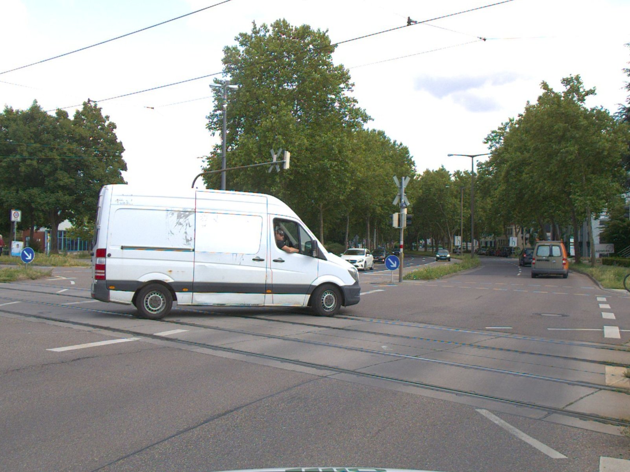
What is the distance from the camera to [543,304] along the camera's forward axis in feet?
55.6

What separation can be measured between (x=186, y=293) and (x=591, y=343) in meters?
7.46

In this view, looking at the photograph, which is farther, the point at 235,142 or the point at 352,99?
the point at 352,99

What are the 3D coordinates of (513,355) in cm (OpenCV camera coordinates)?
(285, 164, 921)

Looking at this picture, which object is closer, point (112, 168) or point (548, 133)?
point (548, 133)

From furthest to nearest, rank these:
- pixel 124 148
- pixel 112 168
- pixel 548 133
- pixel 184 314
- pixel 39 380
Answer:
1. pixel 124 148
2. pixel 112 168
3. pixel 548 133
4. pixel 184 314
5. pixel 39 380

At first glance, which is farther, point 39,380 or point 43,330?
point 43,330

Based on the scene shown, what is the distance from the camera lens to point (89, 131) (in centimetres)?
5466

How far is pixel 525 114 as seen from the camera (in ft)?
148

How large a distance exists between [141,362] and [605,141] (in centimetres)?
3790

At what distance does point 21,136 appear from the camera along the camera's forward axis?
48.9 metres

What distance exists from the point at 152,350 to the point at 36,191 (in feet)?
149

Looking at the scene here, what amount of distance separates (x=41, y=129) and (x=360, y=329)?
46205 mm

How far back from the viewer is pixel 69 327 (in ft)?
36.4

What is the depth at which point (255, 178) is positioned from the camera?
45.6 m

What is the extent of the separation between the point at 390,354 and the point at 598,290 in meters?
17.3

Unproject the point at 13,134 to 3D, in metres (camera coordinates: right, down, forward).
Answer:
(-23.63, -7.58, 49.22)

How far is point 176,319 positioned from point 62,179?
4181 cm

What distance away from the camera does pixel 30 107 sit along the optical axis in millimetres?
51236

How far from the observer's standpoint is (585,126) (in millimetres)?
42215

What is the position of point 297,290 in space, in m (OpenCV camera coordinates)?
(-0.38, 1.09, 13.47)

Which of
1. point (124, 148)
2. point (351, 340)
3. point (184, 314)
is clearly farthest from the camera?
point (124, 148)

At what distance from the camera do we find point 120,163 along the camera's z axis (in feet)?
186
